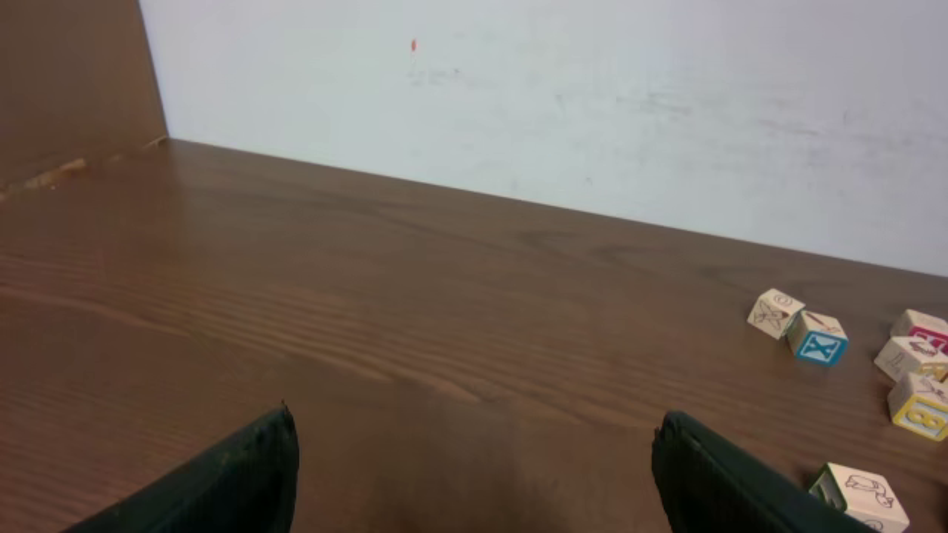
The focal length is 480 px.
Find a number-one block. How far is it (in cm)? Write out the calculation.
Pixel: (818, 338)
Opposite edges: (812, 361), (824, 315)
Apparent size = √((824 − 812)² + (361 − 315)²) = 48 px
Actual size ≈ 4.0 cm
Depth = focal length × actual size ÷ apparent size = 480 × 4.0 ÷ 48 = 40.0 cm
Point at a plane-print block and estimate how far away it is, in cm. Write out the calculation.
Pixel: (775, 310)
Opposite edges: (764, 330), (785, 294)
Apparent size = √((785 − 764)² + (330 − 294)²) = 42 px
Actual size ≈ 3.6 cm
Depth = focal length × actual size ÷ apparent size = 480 × 3.6 ÷ 42 = 41.1 cm
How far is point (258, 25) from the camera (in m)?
0.575
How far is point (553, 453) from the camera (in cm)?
29.6
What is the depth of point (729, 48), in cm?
49.1
